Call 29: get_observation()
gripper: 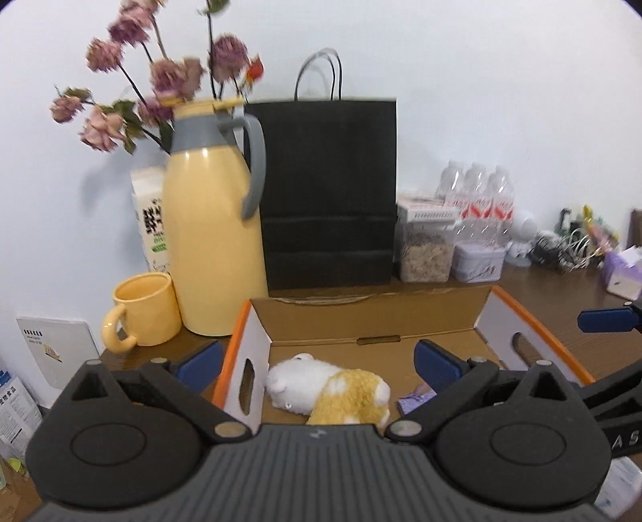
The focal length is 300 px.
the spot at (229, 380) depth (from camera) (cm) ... 23.0
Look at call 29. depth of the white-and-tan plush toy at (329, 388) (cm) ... 23.8
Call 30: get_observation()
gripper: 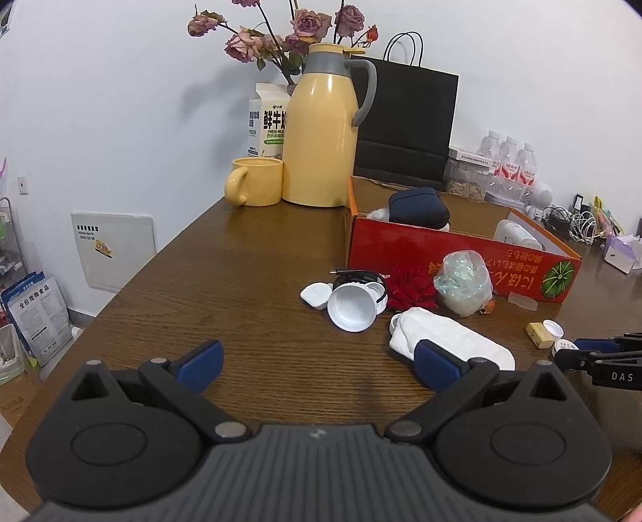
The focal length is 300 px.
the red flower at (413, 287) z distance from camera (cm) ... 27.3
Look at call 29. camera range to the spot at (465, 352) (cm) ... 34.6
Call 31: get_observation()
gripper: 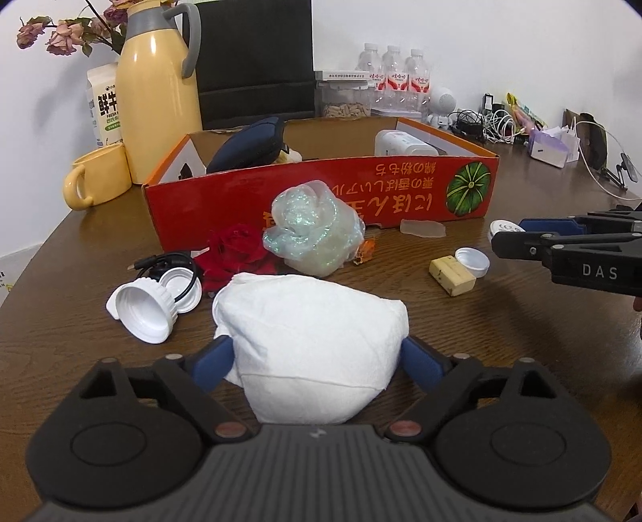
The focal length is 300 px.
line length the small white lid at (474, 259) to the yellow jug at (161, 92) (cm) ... 45.2
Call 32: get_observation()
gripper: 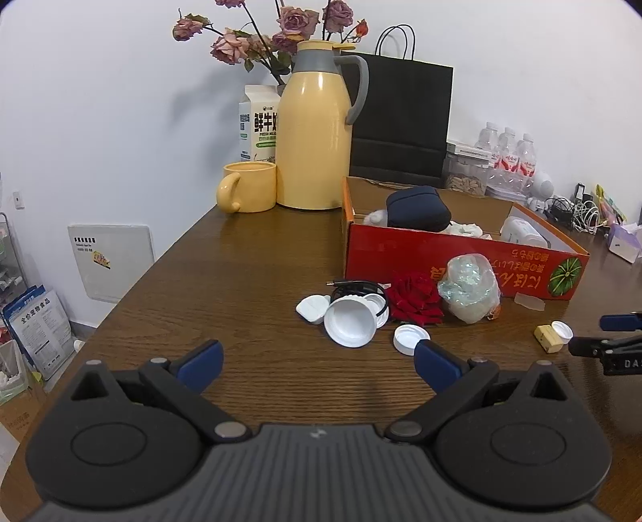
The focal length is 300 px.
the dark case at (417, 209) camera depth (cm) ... 30.7
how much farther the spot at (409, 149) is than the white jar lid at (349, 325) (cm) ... 37.2
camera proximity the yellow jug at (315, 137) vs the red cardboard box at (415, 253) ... red cardboard box
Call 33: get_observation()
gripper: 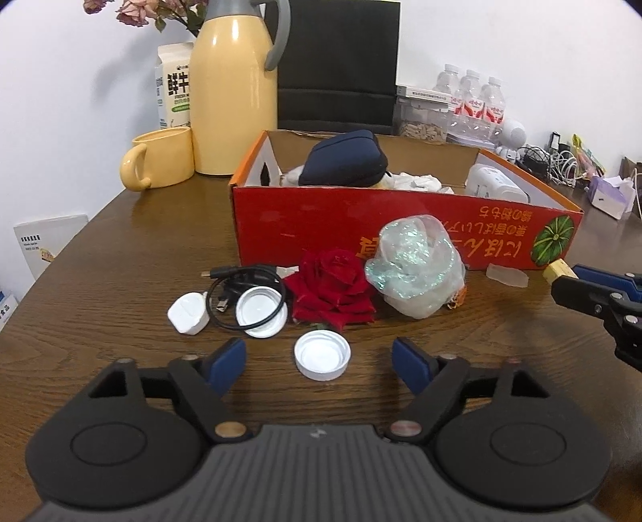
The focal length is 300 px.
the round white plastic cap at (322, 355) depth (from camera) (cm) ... 15.7
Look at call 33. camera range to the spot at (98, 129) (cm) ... 55.6
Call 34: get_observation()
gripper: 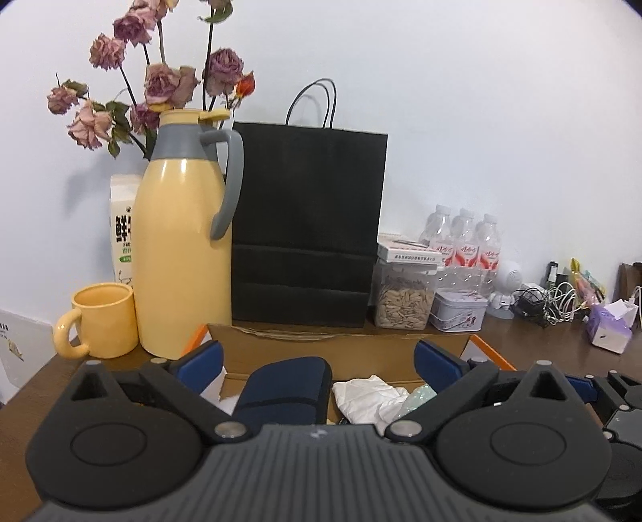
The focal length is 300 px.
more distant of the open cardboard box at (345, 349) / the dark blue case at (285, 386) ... open cardboard box
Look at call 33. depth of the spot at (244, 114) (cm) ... 37.8
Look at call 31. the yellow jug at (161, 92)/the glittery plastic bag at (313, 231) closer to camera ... glittery plastic bag
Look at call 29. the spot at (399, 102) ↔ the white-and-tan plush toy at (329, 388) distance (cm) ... 55.2
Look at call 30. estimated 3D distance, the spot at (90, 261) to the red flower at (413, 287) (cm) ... 121.4
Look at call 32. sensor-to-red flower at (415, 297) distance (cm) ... 25.7
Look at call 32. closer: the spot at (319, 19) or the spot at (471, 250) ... spot at (471, 250)
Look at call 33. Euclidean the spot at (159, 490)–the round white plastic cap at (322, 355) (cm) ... 12.4
